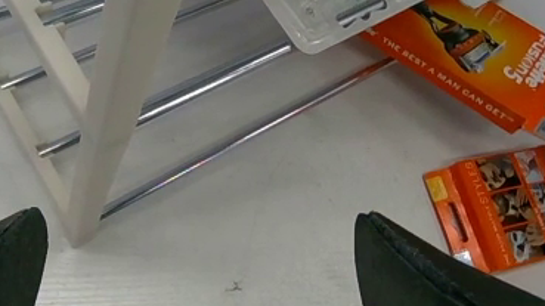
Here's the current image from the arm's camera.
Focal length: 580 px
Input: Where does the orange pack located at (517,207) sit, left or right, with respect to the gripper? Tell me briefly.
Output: right
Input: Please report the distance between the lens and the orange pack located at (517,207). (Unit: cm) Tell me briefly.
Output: Estimated at 50.3 centimetres.
